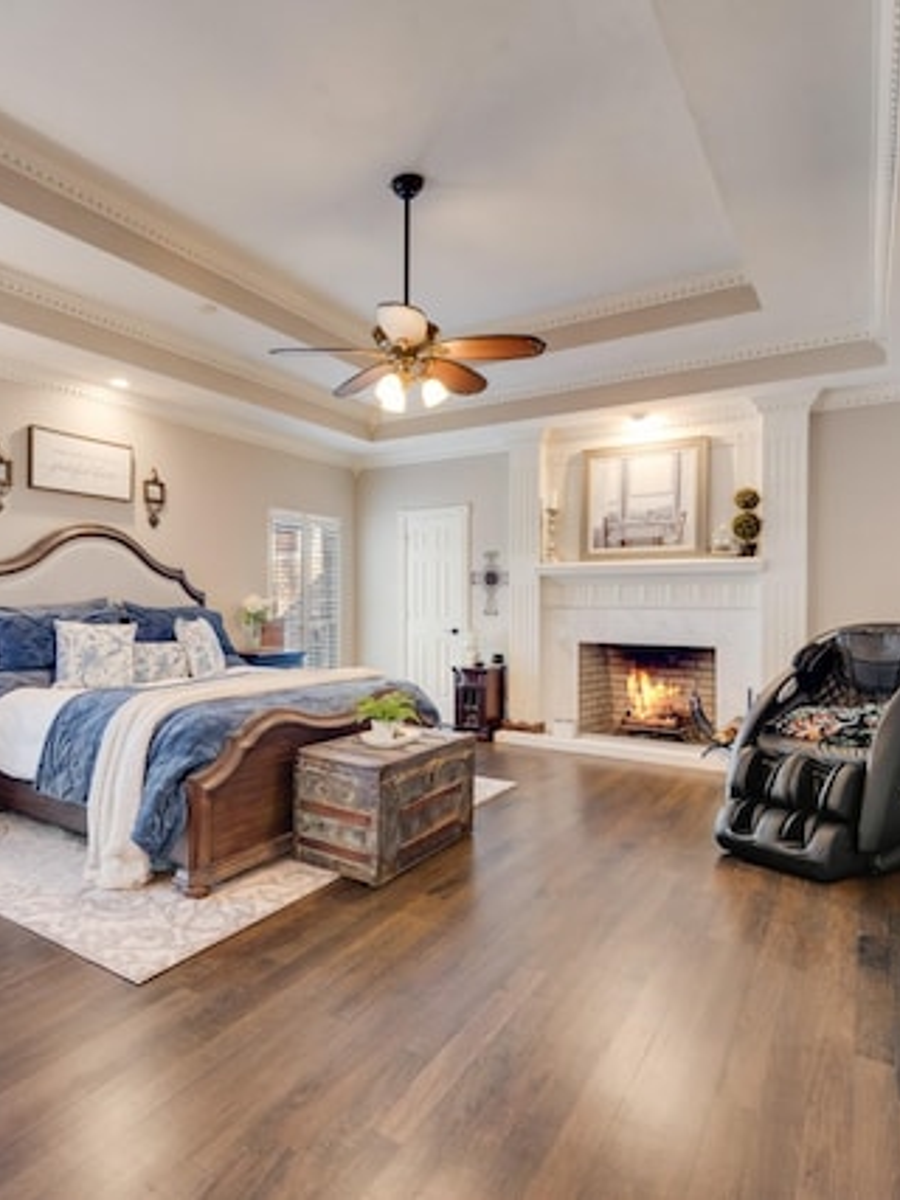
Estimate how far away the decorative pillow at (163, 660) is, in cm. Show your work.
Endpoints: (133, 662), (187, 662)
Actual size ≈ 34.7 cm
Apparent size = 187 − 133 = 54 px
Focal length ≈ 760 px
Depth = focal length × actual size ÷ apparent size = 760 × 34.7 ÷ 54 = 488.4 cm
